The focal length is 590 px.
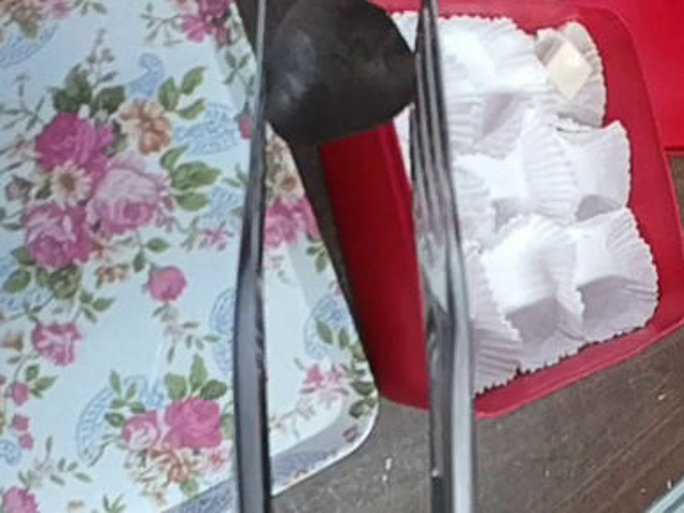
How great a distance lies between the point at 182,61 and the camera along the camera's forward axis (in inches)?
9.64

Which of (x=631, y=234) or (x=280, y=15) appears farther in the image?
(x=631, y=234)

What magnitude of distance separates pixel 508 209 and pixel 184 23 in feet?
0.588

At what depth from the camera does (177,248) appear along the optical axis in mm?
235

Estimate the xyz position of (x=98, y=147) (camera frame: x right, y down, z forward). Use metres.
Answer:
(-0.098, -0.045, 0.225)

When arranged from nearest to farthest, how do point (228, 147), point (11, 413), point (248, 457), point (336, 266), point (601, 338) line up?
1. point (248, 457)
2. point (11, 413)
3. point (228, 147)
4. point (336, 266)
5. point (601, 338)

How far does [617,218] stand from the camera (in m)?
0.328

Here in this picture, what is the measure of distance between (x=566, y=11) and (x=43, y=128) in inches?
10.77

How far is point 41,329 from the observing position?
20.7 centimetres

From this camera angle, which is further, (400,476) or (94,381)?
(400,476)

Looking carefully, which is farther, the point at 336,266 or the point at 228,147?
the point at 336,266

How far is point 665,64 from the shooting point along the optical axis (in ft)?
1.346

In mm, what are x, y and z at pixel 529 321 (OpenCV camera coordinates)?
(99, 33, 303)

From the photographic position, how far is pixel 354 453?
0.860 ft

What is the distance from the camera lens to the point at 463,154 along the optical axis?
279mm

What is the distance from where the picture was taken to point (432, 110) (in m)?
0.087

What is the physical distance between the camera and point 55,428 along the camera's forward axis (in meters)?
0.205

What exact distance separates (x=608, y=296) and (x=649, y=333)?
45 millimetres

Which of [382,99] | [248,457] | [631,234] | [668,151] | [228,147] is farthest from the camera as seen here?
[668,151]

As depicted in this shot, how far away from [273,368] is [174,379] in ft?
0.140

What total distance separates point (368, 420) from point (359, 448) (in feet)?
0.078

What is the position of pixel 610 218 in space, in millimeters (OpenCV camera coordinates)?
(158, -25, 329)

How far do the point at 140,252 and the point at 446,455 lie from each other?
0.617 feet
